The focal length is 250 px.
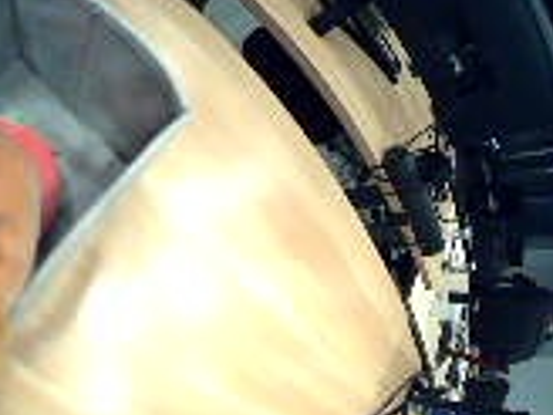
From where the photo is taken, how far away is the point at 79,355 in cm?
19.1

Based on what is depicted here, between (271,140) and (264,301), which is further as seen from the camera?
(271,140)

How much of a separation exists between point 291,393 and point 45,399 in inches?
15.19

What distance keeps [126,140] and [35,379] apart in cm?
28.8

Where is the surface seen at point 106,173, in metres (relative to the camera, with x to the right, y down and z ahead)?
(-0.182, -0.040, 0.231)

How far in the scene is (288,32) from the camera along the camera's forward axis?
0.392 m

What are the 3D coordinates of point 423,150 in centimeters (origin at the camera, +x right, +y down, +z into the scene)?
(37.1, -14.3, 60.1)

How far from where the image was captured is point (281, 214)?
1.343 feet

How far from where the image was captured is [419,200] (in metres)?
0.530

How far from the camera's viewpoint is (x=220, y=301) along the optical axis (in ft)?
1.049

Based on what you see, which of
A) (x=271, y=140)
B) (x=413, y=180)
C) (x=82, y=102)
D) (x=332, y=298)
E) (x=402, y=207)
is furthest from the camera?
(x=402, y=207)

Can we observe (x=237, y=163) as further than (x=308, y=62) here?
No

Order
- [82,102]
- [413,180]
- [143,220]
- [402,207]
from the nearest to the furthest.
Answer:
1. [82,102]
2. [143,220]
3. [413,180]
4. [402,207]

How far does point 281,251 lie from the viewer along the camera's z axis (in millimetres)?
400

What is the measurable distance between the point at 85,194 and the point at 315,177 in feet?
1.238

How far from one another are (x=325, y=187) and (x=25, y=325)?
50.8 cm

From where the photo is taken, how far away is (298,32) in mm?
412

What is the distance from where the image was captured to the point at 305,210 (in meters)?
0.446

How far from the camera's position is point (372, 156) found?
0.510m

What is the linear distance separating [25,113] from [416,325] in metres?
1.213

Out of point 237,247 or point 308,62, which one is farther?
point 308,62

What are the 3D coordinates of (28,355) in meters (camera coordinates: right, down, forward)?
(-0.252, 0.160, 0.152)

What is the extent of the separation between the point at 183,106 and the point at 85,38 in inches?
4.34
